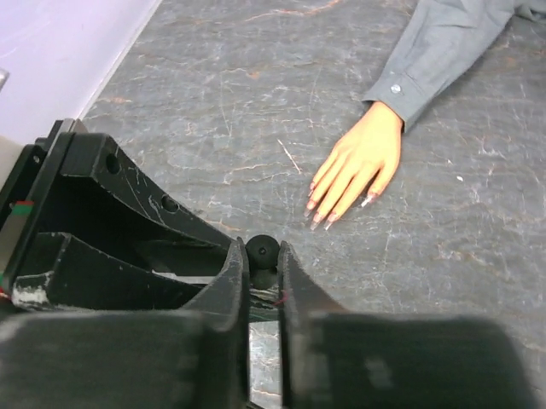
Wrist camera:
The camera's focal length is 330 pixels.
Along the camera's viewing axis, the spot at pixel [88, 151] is 119 millimetres out.
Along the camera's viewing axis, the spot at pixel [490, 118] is 461 millimetres out.
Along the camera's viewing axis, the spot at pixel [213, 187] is 489 millimetres out.
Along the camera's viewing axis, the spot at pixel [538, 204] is 409 millimetres out.
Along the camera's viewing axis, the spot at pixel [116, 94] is 590 millimetres out.
